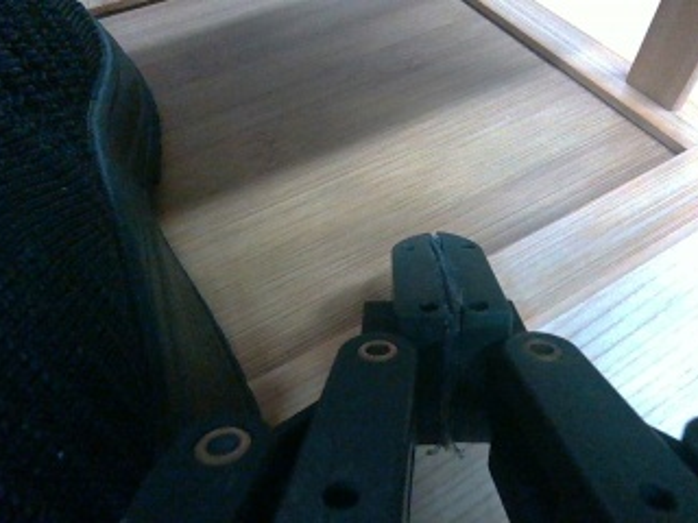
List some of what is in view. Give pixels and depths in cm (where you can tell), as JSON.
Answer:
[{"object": "black shoe", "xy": [25, 284]}, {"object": "bottom shelf board", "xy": [360, 131], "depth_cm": 15.9}]

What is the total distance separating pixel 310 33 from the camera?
195mm

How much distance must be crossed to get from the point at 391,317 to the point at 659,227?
8.8 centimetres

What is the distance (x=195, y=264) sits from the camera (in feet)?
0.439

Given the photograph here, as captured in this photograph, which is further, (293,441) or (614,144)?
(614,144)

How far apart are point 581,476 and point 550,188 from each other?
10.7 centimetres

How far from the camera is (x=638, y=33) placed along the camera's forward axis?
0.619 feet

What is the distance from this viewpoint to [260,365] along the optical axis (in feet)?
0.378

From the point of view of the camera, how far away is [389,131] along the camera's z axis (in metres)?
0.158

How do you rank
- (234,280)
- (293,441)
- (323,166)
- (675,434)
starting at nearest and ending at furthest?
1. (293,441)
2. (675,434)
3. (234,280)
4. (323,166)

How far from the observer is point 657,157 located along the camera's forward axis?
0.141 m

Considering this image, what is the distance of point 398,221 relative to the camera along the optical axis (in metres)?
0.136

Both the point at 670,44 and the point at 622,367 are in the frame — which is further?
the point at 670,44

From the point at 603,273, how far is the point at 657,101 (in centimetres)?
7.4

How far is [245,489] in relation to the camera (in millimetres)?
51

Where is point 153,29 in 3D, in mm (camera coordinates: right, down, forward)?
(-81, -97, 205)

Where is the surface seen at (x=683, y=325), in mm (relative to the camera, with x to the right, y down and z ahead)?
(86, 17, 114)

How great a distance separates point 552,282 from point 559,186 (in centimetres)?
3.8
